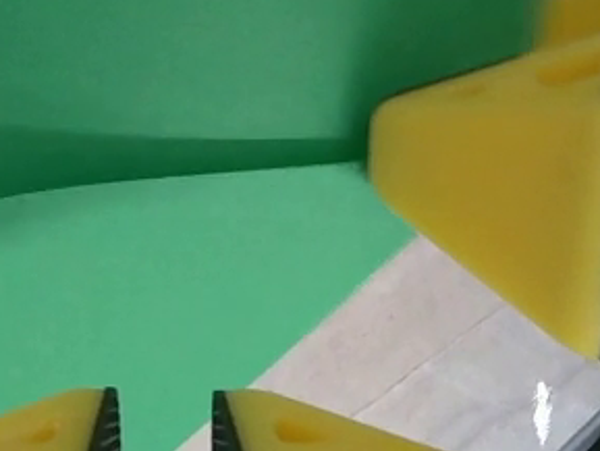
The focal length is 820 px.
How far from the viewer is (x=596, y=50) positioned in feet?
0.370

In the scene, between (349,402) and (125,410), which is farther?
(349,402)

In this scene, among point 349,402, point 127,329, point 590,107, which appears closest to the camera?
point 590,107

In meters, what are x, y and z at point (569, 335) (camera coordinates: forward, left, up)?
(0.110, -0.033, -0.013)

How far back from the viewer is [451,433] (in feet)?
0.887

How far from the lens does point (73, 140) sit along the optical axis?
0.408 feet

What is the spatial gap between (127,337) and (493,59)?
0.257 feet

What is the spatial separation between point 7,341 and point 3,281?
0.037ft

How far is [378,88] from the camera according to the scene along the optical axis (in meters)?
0.136

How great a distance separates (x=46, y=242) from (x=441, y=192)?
0.061 m

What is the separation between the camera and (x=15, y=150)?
0.121 metres

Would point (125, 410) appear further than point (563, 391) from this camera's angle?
No

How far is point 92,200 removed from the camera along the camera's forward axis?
0.130 meters

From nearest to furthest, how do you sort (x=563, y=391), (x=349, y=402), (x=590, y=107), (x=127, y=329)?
(x=590, y=107) → (x=127, y=329) → (x=349, y=402) → (x=563, y=391)

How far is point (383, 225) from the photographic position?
15.2cm

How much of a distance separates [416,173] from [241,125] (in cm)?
2.9

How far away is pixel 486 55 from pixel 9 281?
0.086 metres

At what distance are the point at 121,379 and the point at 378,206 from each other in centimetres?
5.6

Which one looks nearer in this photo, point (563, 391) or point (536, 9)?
point (536, 9)

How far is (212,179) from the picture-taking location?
0.136 metres

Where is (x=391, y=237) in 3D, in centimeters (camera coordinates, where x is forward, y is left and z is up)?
(15.5, -1.6, -0.2)

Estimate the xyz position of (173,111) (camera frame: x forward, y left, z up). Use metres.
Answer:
(0.128, 0.020, 0.018)

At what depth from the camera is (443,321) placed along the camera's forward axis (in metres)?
0.243
